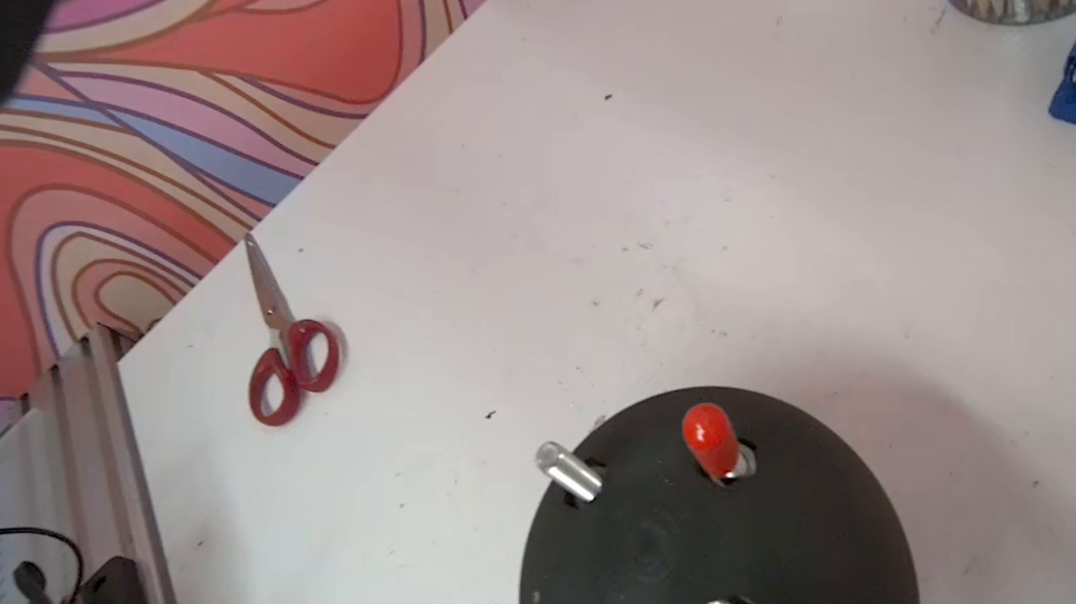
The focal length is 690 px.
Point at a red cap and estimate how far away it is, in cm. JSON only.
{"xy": [705, 427], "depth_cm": 16.5}
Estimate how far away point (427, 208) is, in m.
0.452
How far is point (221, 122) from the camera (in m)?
0.517
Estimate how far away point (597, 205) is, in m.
0.398
